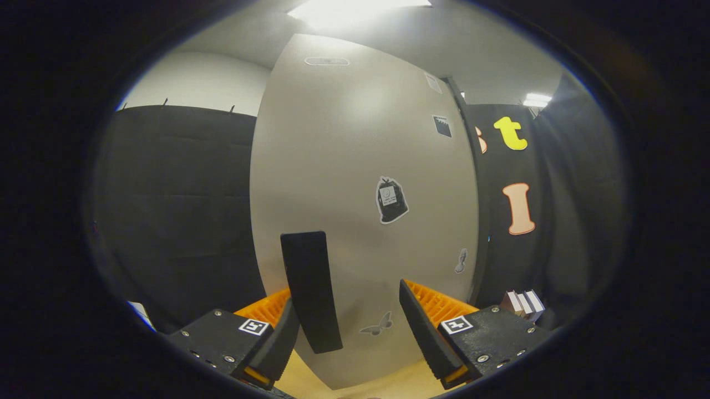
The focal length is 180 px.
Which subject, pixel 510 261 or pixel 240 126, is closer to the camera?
pixel 510 261

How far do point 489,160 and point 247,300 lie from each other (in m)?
1.64

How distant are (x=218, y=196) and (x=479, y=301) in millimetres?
1601

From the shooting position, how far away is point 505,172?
2.346 ft

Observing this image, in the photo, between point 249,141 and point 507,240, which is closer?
point 507,240

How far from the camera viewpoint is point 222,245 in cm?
76.8

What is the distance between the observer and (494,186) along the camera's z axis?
2.469 feet

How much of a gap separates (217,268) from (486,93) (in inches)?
116.23

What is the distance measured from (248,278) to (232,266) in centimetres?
12.6

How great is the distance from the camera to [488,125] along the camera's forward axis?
75.8 centimetres

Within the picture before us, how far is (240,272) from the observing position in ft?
2.66

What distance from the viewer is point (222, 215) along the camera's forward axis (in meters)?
0.80

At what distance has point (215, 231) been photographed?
748 mm

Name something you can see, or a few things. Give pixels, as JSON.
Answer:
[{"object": "bright ceiling light", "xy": [355, 11]}, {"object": "dark bag-shaped sticker", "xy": [391, 200]}, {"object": "small pale sticker", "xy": [460, 260]}, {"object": "butterfly sticker", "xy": [377, 330]}]

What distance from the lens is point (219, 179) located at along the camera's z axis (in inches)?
31.52

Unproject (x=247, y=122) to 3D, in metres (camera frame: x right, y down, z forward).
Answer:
(-0.775, -0.668, 0.954)

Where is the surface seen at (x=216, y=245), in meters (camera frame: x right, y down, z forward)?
(-0.774, 0.238, 0.735)
